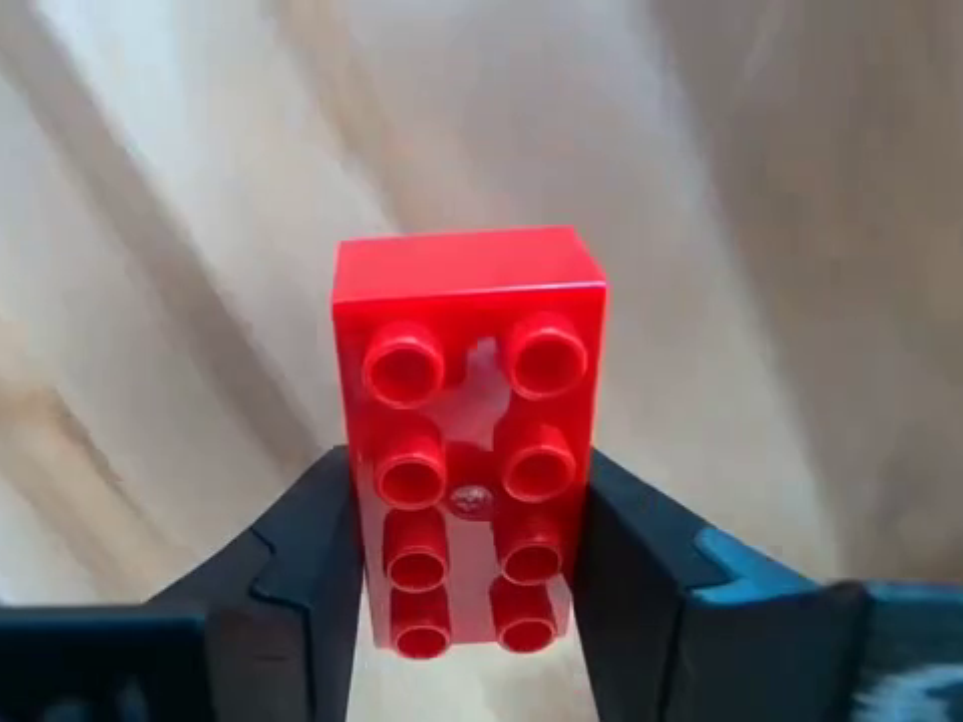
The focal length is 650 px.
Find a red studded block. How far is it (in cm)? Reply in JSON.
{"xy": [468, 309], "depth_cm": 7.2}
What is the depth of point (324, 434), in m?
0.135
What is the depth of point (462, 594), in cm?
9.4
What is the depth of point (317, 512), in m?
0.080
